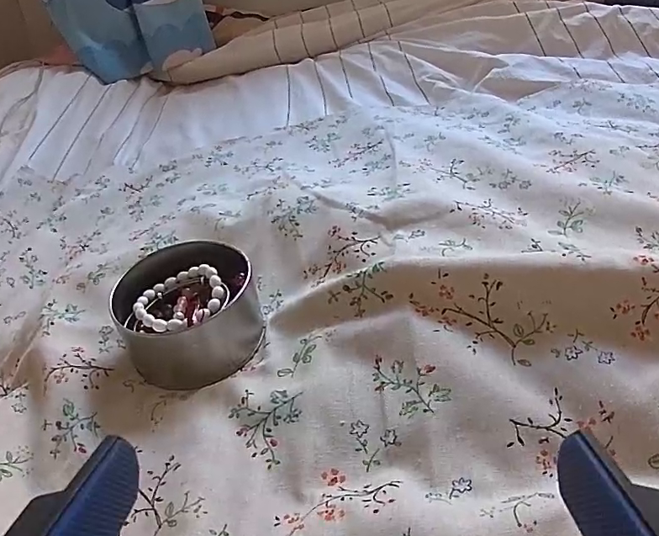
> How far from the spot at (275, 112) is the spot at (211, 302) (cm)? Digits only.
47.2
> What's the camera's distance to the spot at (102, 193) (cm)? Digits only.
59.3
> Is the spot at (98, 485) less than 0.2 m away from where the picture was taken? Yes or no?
Yes.
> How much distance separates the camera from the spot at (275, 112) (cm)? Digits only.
72.6
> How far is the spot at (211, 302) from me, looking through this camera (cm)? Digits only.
32.5
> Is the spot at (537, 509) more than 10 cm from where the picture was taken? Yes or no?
Yes.
